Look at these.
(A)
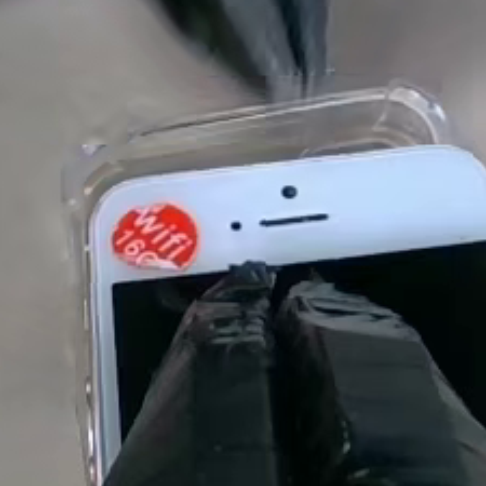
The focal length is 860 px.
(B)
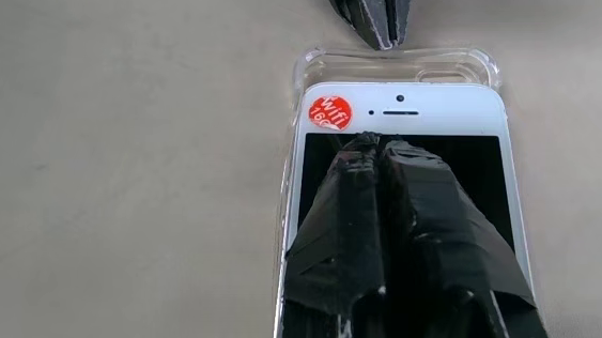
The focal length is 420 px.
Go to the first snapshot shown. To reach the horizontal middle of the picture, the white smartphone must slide left.
